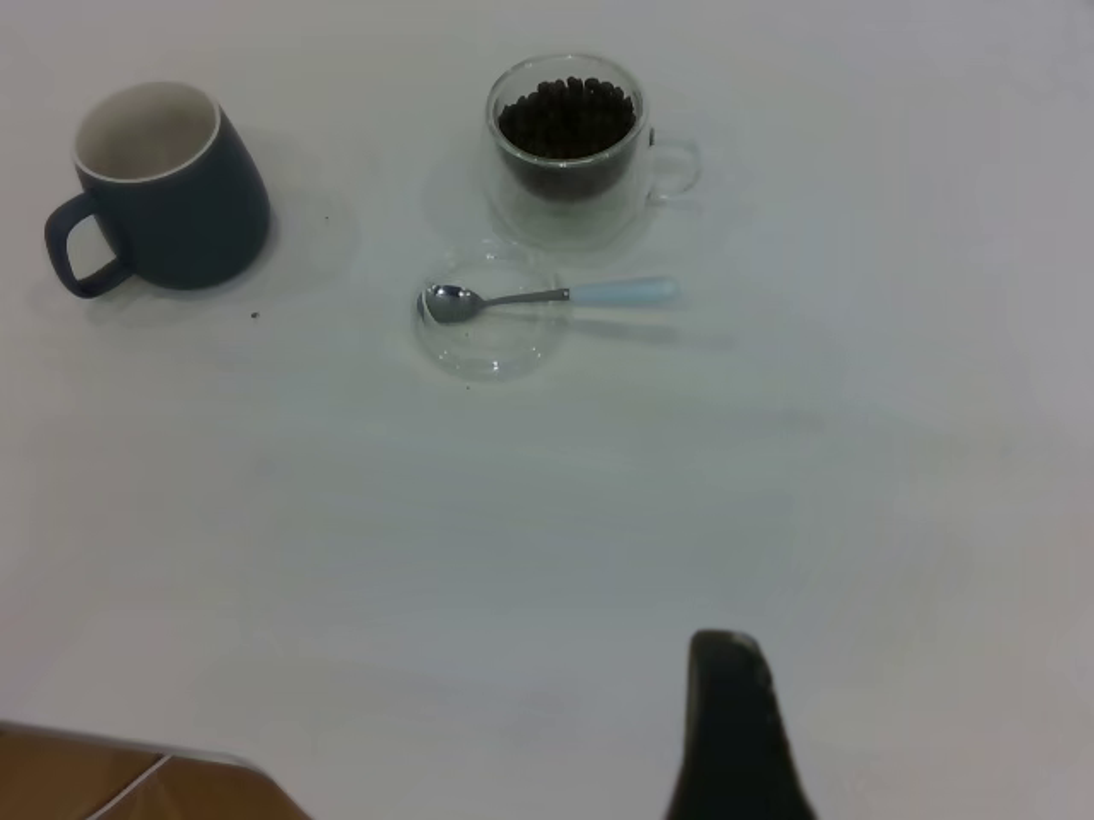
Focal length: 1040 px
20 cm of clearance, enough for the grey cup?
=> yes
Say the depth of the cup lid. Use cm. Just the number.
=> 57.1
